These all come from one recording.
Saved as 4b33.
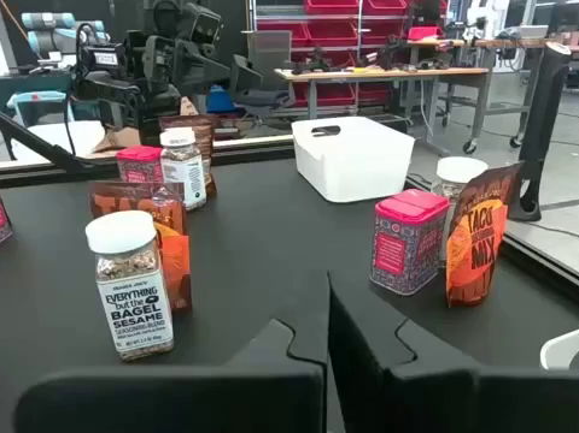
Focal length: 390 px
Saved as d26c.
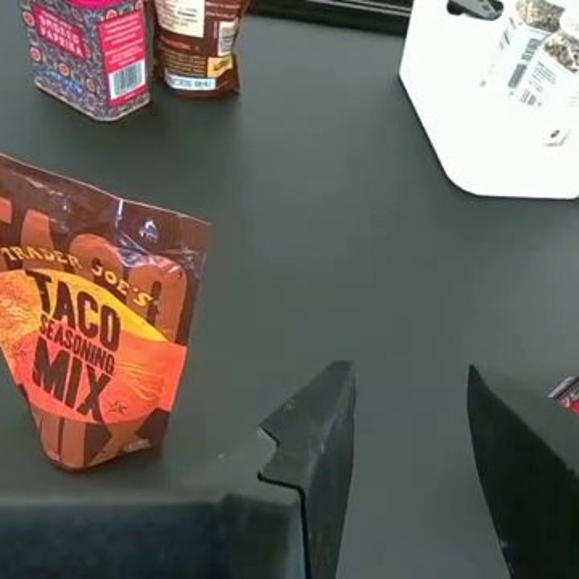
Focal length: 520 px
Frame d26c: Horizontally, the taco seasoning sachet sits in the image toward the left.
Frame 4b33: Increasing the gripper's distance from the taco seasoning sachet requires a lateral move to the left.
